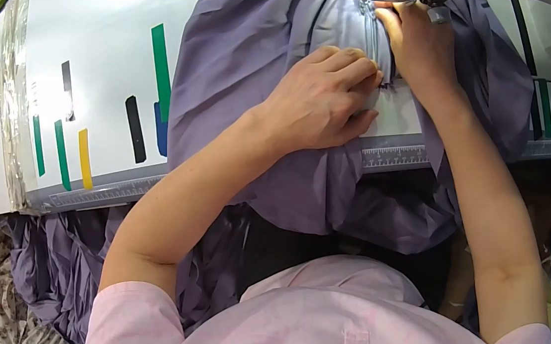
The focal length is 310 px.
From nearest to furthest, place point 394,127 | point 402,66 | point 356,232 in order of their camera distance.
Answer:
point 402,66
point 394,127
point 356,232

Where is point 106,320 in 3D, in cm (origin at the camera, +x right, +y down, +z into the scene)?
(-14.9, 12.8, 22.0)

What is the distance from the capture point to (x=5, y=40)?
37.9 centimetres

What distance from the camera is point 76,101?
373 millimetres

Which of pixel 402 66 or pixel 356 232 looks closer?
pixel 402 66

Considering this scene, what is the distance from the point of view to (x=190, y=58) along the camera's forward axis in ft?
1.073

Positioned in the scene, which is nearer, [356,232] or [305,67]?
[305,67]

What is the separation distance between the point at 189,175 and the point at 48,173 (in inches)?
11.31

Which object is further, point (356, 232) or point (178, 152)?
point (356, 232)

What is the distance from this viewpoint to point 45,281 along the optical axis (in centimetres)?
57.7

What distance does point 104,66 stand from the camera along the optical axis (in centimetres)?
36.2

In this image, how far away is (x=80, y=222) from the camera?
1.679ft

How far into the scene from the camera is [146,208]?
0.982 feet

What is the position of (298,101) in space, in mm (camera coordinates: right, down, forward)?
(22, -68, 292)

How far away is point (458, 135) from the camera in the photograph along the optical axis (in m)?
0.261

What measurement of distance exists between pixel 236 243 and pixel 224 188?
0.282 m

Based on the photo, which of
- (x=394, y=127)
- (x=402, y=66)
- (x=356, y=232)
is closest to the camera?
(x=402, y=66)

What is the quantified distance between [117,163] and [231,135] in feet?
0.596

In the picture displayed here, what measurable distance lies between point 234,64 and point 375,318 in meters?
0.303

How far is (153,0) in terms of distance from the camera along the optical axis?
1.113 feet

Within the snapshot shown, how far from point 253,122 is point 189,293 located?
0.382m

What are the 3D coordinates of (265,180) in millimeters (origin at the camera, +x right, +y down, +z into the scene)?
(-11, 10, 350)

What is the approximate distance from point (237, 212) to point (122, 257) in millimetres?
303
